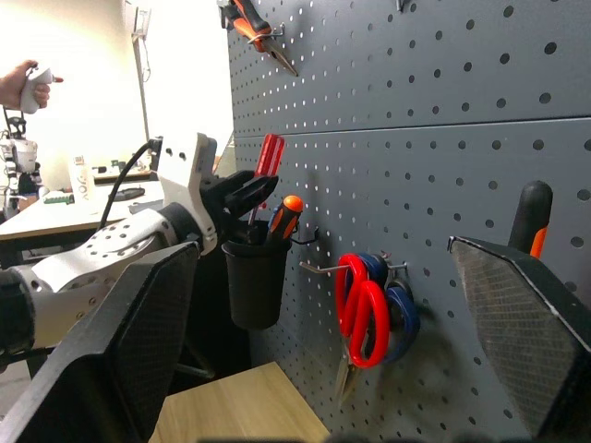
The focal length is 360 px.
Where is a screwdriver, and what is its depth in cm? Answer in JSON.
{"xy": [286, 214], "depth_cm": 37.7}
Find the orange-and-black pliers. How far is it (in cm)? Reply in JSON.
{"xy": [253, 29], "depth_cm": 42.1}
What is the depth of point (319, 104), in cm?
38.1
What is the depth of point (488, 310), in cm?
8.6
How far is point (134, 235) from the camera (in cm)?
31.0
